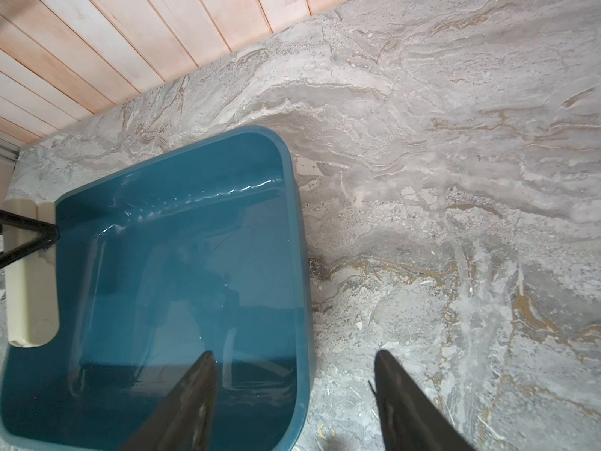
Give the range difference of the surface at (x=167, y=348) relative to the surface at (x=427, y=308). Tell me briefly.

3.0 inches more distance.

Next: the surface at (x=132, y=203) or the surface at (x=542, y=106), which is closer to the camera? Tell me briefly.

Should be the surface at (x=542, y=106).

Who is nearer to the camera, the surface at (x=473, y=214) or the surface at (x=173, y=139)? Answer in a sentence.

The surface at (x=473, y=214) is the nearer one.

